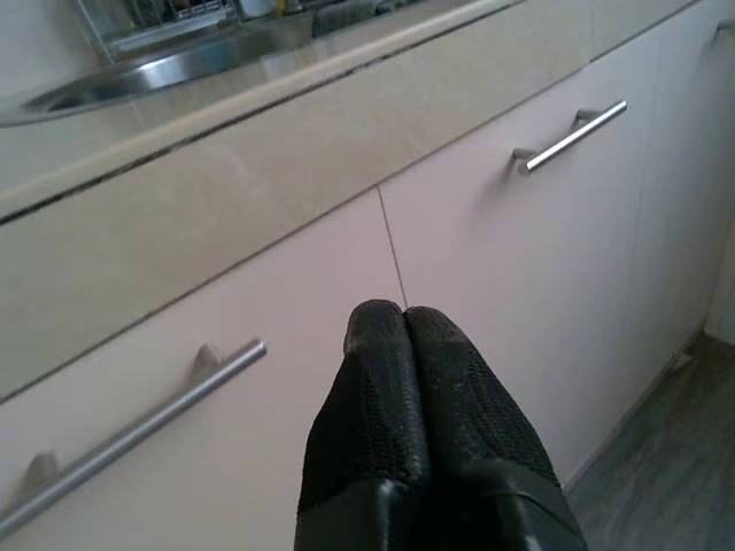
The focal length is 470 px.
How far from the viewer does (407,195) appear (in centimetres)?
34.3

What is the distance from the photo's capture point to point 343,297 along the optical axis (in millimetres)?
341

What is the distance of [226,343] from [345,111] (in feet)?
0.518

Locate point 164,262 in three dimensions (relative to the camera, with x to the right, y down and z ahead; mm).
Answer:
(-106, -6, 241)

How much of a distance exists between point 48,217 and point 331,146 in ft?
0.489

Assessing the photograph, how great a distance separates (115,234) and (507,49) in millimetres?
297

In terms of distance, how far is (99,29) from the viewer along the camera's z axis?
62.4cm

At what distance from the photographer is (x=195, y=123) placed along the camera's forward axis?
223mm

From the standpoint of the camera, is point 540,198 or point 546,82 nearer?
point 546,82

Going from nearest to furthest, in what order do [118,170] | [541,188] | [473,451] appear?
[473,451]
[118,170]
[541,188]

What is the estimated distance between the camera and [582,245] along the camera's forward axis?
1.842 ft

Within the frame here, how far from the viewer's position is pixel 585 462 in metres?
0.885

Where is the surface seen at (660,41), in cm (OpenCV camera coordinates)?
(31.9, -25.3, 50.3)

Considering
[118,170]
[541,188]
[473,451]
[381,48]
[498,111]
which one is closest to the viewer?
[473,451]

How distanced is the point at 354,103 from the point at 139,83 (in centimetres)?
47.0

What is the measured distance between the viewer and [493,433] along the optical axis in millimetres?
60

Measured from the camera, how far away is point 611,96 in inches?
18.83

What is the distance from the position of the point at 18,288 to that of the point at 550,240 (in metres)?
0.465

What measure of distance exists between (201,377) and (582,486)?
2.756ft

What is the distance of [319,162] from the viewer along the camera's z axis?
27.8cm

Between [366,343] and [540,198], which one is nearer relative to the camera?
[366,343]

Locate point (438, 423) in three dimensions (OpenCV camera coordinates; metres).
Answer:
(0.009, 0.020, 0.063)
